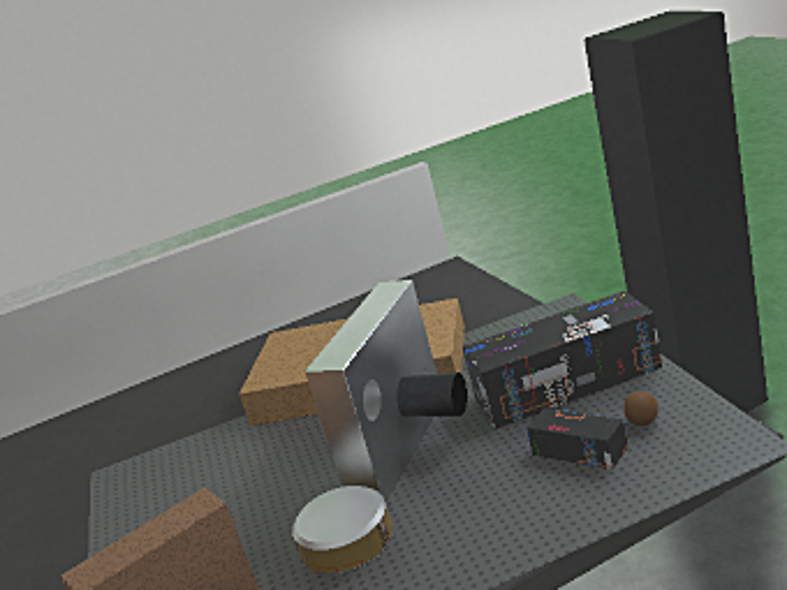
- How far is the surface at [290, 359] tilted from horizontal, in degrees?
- 0°
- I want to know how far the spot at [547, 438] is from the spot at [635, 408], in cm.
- 9.0 cm
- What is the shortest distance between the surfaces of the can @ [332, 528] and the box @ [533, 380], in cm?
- 15.6 cm
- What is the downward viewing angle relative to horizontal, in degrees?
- 23°
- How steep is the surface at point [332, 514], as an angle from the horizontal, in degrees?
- 0°
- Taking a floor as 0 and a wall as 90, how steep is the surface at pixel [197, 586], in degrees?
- 90°
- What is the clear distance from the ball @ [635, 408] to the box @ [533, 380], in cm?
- 6.4 cm
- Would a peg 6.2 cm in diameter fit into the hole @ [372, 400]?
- Nope
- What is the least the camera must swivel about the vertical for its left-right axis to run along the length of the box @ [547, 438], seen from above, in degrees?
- 37°
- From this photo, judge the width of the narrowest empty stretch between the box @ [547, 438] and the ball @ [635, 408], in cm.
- 2.4 cm
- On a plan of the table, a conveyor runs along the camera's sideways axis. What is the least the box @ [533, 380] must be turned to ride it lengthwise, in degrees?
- 13°
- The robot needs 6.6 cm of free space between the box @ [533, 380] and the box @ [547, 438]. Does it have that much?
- Nope
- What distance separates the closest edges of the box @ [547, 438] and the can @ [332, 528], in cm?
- 15.2 cm
